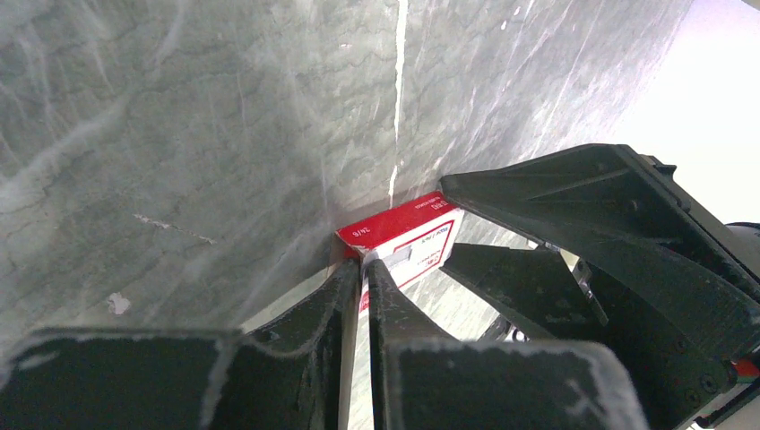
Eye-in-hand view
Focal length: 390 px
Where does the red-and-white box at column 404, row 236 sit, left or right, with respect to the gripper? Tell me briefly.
Right, that's it.
